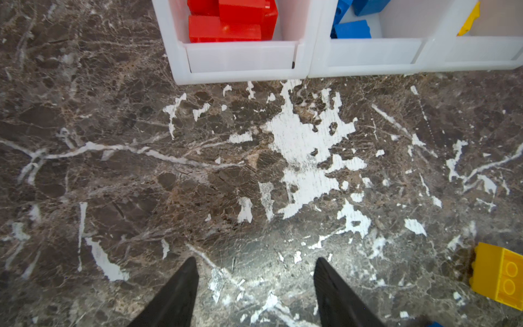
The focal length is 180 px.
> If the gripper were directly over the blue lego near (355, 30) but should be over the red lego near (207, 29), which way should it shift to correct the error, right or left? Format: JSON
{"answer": "left"}
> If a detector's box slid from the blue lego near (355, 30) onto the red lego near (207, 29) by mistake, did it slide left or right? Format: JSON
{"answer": "left"}
